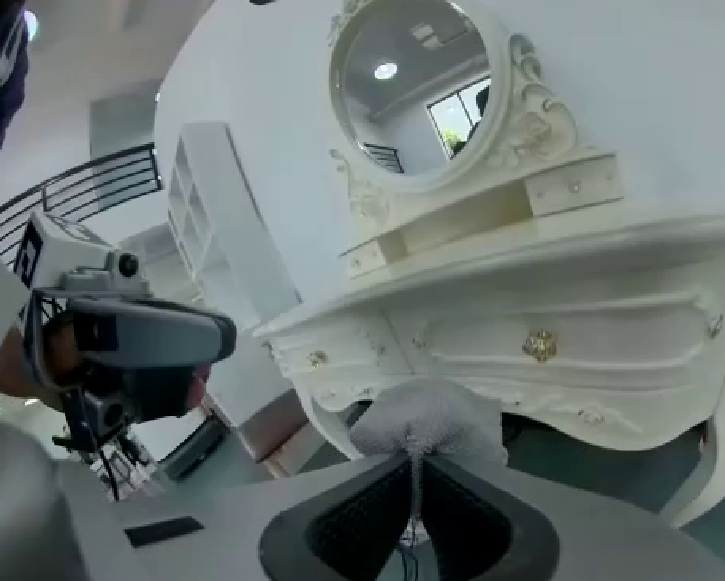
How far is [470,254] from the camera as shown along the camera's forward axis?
209 mm

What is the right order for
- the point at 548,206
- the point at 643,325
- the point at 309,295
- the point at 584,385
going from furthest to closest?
1. the point at 309,295
2. the point at 548,206
3. the point at 584,385
4. the point at 643,325

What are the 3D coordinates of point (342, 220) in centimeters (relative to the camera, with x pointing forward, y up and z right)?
(90.1, 25.7, -7.7)

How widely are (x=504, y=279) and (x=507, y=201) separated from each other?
381mm

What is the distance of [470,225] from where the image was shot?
54.9 cm

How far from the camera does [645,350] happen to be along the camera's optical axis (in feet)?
0.340

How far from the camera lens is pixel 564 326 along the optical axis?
0.156m

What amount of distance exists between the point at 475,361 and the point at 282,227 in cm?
114.0

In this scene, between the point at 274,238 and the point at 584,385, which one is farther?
the point at 274,238

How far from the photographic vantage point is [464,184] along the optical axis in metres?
0.565

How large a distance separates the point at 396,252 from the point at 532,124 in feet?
1.562

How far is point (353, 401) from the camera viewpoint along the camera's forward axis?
476 mm

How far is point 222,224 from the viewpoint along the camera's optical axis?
1.167m

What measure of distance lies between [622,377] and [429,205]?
0.615 meters

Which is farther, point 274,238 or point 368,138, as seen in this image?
point 274,238

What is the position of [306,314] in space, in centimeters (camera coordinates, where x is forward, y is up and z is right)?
(43.8, -4.1, -10.2)

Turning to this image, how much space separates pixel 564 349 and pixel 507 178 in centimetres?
41.2

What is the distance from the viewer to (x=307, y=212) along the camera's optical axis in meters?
1.020

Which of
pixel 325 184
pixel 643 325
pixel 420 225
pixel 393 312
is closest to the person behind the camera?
pixel 643 325

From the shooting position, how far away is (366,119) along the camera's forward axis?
0.711 meters

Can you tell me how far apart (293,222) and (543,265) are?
1104mm

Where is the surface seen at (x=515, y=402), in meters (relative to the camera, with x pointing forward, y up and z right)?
(0.221, -0.131, 0.176)

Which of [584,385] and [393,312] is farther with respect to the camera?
[393,312]
